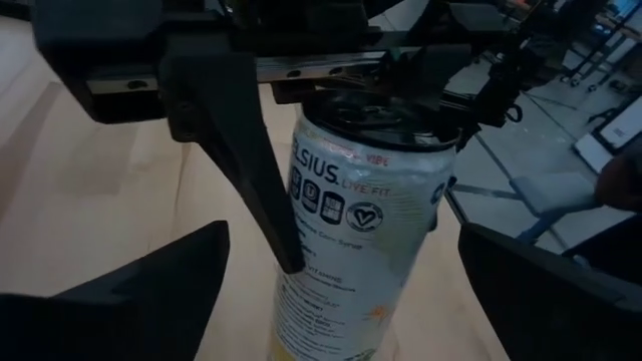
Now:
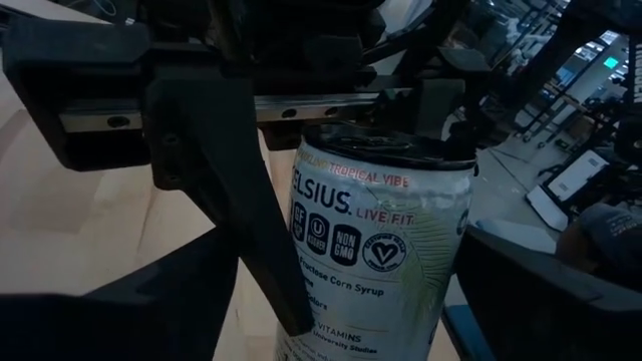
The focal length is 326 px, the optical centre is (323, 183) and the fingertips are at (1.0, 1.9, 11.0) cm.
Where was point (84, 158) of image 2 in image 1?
[109, 112]
